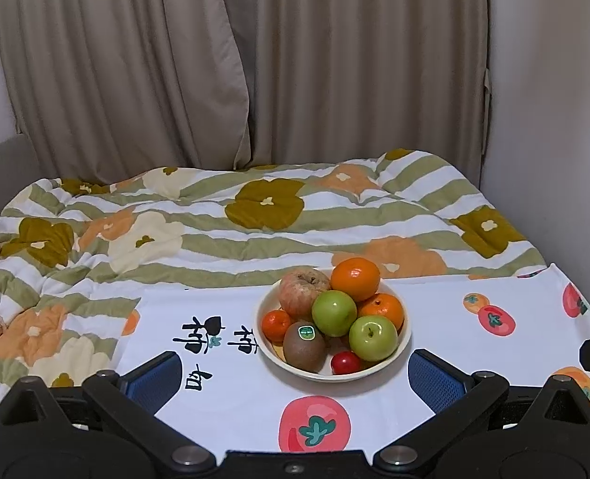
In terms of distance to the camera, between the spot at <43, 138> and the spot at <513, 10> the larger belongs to the spot at <43, 138>.
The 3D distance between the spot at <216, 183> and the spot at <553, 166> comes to 1186mm.
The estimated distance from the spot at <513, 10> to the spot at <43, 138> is 2083mm.
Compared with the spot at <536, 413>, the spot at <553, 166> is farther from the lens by 862mm.
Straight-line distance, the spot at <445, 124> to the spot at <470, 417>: 1570mm.
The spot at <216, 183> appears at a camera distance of 1246mm.
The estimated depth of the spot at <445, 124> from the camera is 1400mm.
